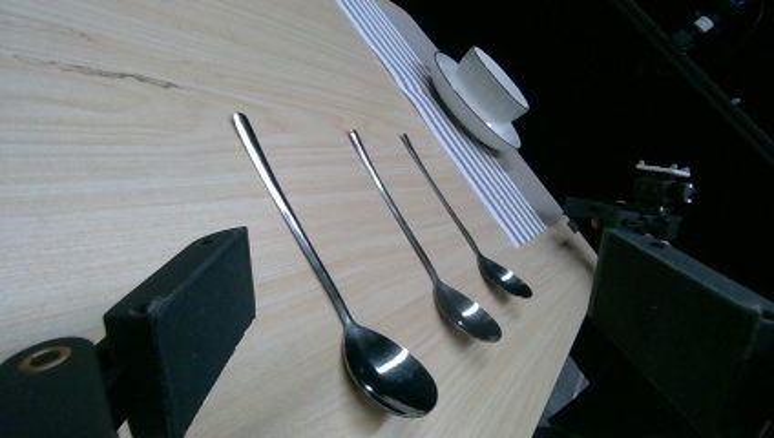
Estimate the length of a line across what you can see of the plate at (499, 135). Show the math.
Real size ≈ 14.8 cm
Edge pixels: (432, 65), (507, 148)
Apparent size = √((507 − 432)² + (148 − 65)²) = 112 px
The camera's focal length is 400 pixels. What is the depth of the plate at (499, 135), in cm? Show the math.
Distance = focal length × real size / apparent size = 400 × 14.8 / 112 = 52.9 cm
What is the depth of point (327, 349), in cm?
17.7
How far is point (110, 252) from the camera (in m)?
0.139
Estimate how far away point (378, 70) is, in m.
0.444
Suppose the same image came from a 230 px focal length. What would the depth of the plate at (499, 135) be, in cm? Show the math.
Distance = focal length × real size / apparent size = 230 × 14.8 / 112 = 30.4 cm
